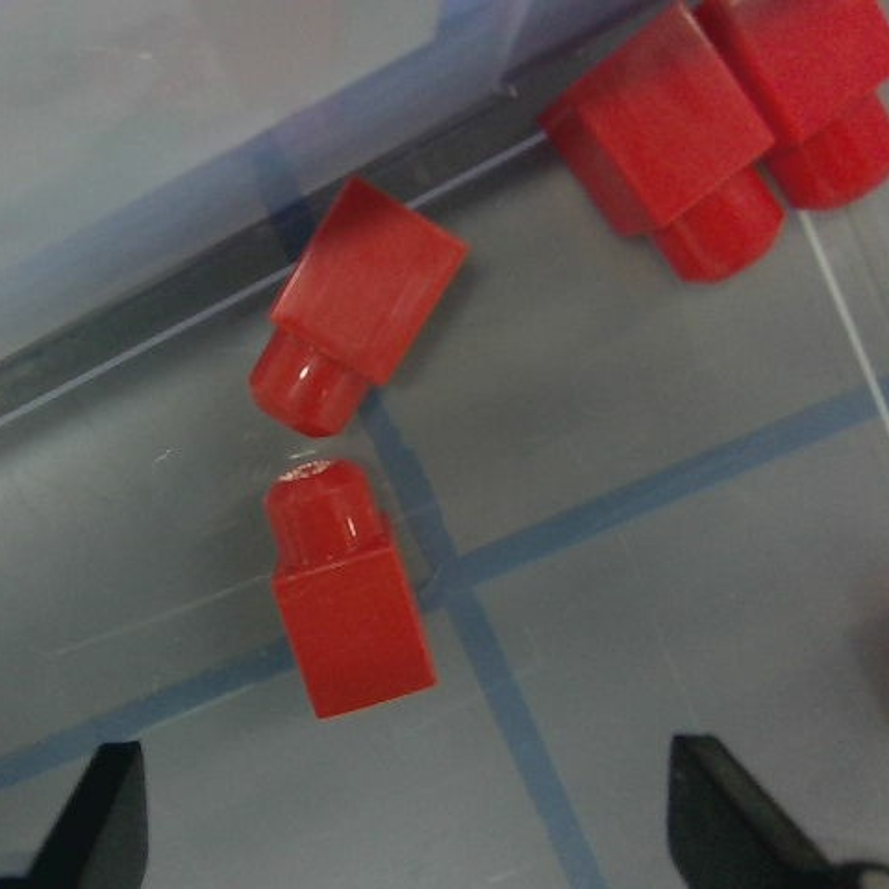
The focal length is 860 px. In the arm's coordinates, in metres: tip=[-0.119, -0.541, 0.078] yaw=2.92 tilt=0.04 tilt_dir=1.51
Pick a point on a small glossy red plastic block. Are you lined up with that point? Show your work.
Small glossy red plastic block: at (349, 604)
Going straight down, the gripper lands at: (387, 663)
Offset right in the picture: about -0.008 m
Offset up in the picture: about 0.014 m
Picture right, in the arm's axes = (cos(yaw), sin(yaw)) = (cos(2.92), sin(2.92)) = (-0.976, 0.220)
Picture up, in the arm's axes = (-sin(yaw), cos(yaw)) = (-0.220, -0.976)
Move = offset right * picture right + offset up * picture up = -0.008 * (-0.976, 0.220) + 0.014 * (-0.220, -0.976) = (0.005, -0.015) m
New position = tip + move = (-0.119, -0.541) + (0.005, -0.015) = (-0.114, -0.556) m
Distance to move = sqrt(0.005^2 + (-0.015)^2) = 0.016 m
Lined up (within 0.02 m)? 0.016 < 0.02, so yes
